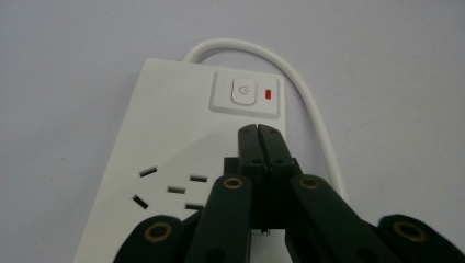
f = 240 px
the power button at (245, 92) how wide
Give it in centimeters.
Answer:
Roughly 1.4 centimeters.
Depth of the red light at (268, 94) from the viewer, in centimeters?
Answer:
About 13.5 centimeters.
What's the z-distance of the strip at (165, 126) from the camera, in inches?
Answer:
I'd say 4.8 inches.
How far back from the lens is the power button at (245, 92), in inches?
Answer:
Around 5.3 inches.
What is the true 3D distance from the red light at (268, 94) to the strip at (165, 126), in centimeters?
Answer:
About 5.9 centimeters apart.
